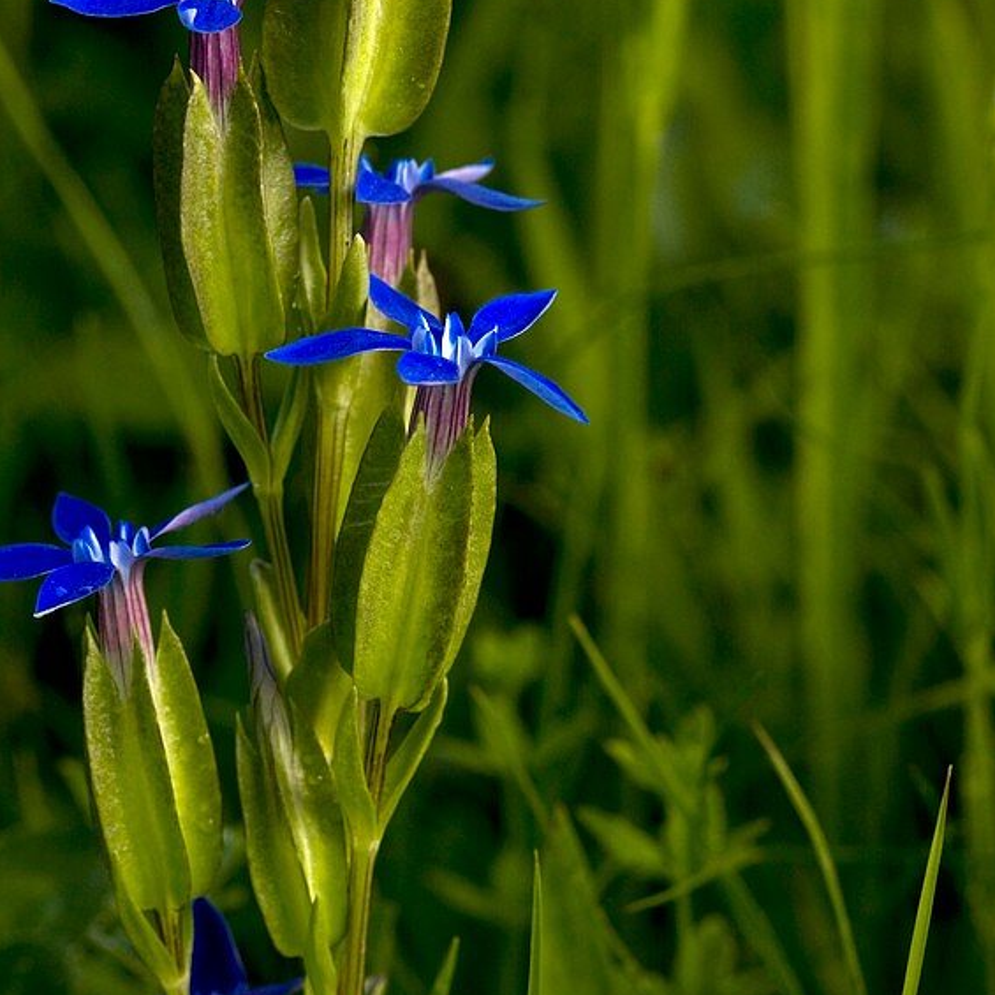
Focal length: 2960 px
<question>Give me the range from the camera to the green seed pod at 291,816.</question>
<answer>About 0.206 metres.</answer>
<question>Which one's further back, the spot at 872,810 or the plant stem at 326,400?</question>
<answer>The spot at 872,810 is farther.</answer>
<question>Measure the straight-line distance from the green seed pod at 291,816 to the plant stem at 326,400.</question>
<answer>It comes to 0.029 metres.</answer>
<question>Give me the range from the camera to the spot at 148,678.</question>
<answer>It's 0.203 metres away.</answer>
<question>Give me the depth of the spot at 247,157.</question>
<answer>It's 0.203 metres away.</answer>
<question>How far away from the viewer does the spot at 132,680 sit?</question>
<answer>Close to 0.203 metres.</answer>
